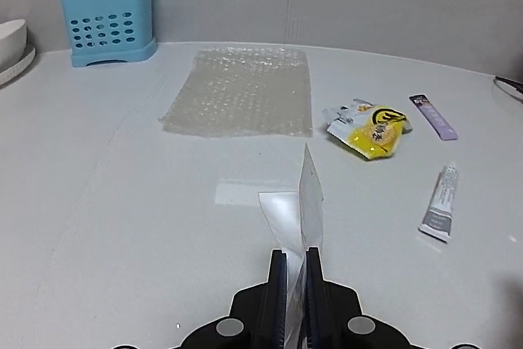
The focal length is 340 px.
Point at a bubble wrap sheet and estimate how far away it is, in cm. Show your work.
Location: (235, 92)
Edges: (179, 93), (310, 91)
Size in the image = sqrt((310 - 179)**2 + (93 - 91)**2) = 131 px
Actual size ~ 17.5 cm
Depth = focal length * actual size / size in the image = 340 * 17.5 / 131 = 45.4 cm
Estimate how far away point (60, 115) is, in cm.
37.8
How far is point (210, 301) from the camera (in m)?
0.226
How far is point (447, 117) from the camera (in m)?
0.444
